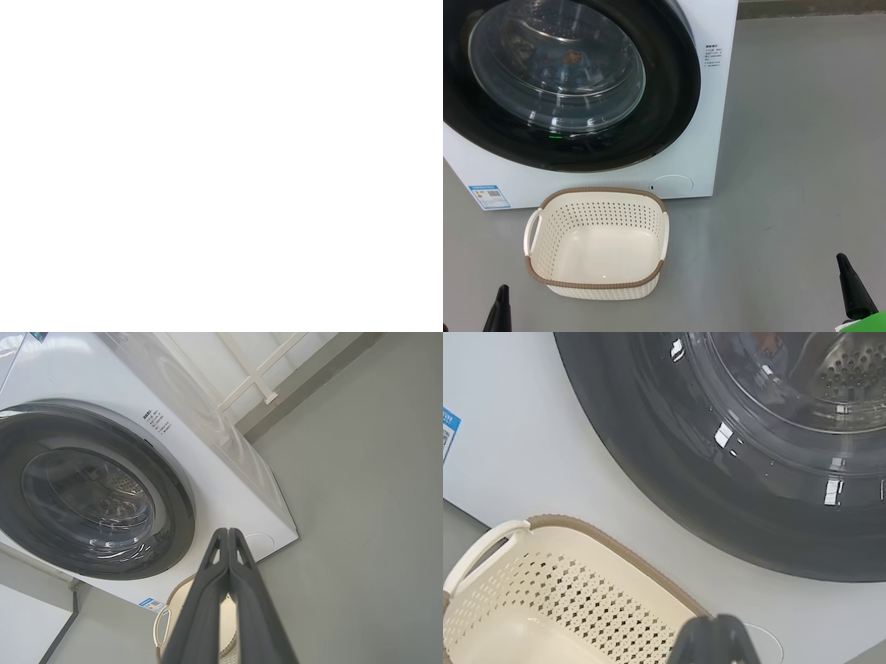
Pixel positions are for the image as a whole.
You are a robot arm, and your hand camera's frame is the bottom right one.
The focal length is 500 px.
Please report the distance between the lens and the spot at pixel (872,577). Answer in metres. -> The camera is 0.43 metres from the spot at pixel (872,577).
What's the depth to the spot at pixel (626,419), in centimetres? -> The depth is 44 centimetres.
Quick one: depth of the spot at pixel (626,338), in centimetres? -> Maybe 41 centimetres.
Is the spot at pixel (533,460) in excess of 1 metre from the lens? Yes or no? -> no
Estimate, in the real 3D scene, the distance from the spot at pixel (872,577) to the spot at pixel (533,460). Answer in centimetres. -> approx 35 centimetres
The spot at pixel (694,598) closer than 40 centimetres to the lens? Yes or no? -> no
